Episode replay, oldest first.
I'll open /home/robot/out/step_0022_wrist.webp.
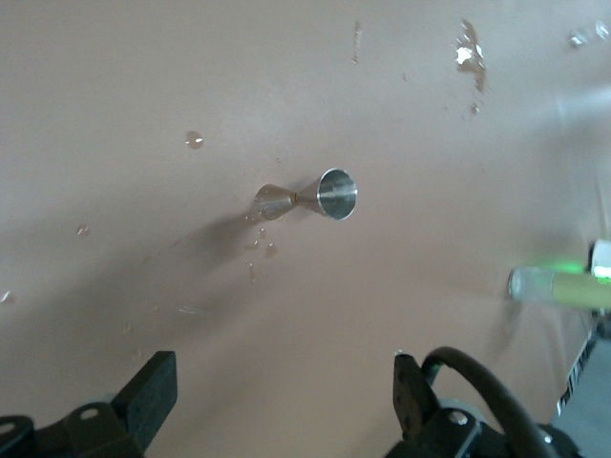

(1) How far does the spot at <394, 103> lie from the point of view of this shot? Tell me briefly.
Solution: Depth: 0.573 m.
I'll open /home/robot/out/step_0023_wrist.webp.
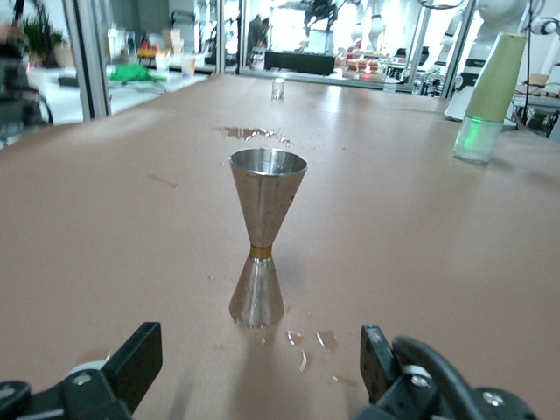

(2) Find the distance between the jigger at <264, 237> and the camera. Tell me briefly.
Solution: 0.219 m from the camera.
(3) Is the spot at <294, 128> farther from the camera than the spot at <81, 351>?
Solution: Yes.
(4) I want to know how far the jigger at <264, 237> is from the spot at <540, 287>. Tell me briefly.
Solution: 0.281 m or so.
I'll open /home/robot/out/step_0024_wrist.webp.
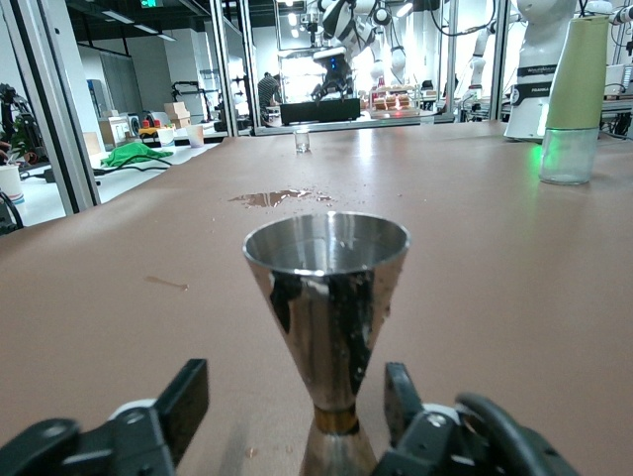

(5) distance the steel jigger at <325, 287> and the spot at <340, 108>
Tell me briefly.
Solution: Around 2.364 m.
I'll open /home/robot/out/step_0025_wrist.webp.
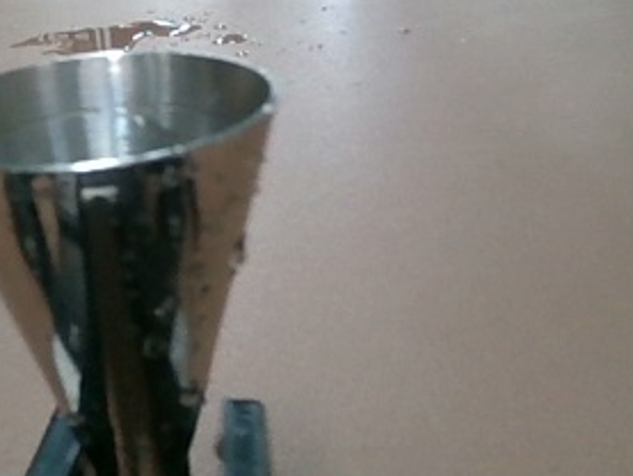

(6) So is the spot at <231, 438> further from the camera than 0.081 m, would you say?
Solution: Yes.
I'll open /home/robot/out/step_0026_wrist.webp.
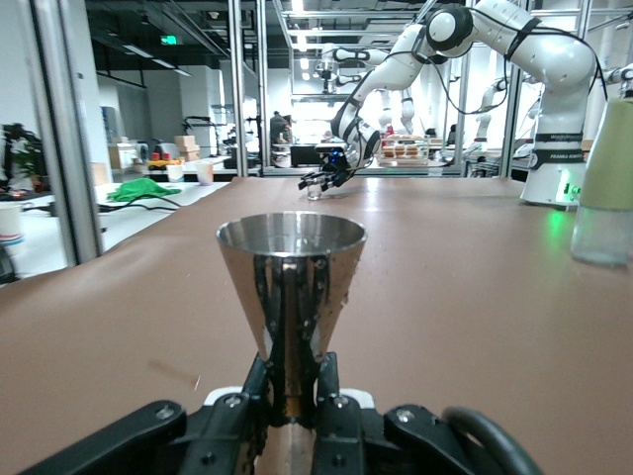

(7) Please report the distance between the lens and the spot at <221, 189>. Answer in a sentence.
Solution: The camera is 1.387 m from the spot at <221, 189>.
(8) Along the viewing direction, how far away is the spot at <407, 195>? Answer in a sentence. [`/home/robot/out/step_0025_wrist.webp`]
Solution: The camera is 0.371 m from the spot at <407, 195>.
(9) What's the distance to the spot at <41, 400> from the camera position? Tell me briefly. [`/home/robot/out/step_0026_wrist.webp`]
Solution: Roughly 0.283 m.
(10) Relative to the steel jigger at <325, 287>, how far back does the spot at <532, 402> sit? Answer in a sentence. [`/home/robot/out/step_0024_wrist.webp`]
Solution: It's 0.111 m deeper.
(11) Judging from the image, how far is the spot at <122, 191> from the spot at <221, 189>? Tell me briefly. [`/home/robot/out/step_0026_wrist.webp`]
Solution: Estimated: 0.319 m.
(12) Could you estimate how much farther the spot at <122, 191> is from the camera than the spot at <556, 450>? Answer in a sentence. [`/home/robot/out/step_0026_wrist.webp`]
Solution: It's 1.005 m farther away.
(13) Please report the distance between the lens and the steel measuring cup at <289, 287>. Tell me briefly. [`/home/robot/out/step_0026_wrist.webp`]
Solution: Around 0.101 m.
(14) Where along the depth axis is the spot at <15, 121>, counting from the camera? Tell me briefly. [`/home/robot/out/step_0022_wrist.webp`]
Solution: 0.292 m or so.
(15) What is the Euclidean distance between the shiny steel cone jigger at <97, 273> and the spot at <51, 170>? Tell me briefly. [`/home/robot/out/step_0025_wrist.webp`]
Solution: Somewhere around 0.014 m.
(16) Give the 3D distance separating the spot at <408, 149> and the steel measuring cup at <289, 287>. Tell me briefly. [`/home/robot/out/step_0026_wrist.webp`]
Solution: Around 2.541 m.
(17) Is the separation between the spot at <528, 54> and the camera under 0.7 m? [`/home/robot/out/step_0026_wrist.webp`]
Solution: No.
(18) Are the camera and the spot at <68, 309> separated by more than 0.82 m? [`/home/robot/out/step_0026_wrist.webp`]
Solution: No.
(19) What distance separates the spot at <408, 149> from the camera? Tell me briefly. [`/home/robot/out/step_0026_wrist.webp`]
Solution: 2.497 m.
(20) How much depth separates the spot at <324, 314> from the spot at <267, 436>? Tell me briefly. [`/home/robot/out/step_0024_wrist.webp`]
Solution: About 0.097 m.
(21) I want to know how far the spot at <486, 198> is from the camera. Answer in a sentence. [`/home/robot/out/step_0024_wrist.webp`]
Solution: I'd estimate 0.566 m.
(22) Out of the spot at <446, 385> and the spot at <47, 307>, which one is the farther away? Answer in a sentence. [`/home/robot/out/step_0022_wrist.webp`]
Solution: The spot at <446, 385> sits farther back.
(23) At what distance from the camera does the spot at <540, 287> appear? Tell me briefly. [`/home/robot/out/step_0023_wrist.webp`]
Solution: 0.319 m from the camera.
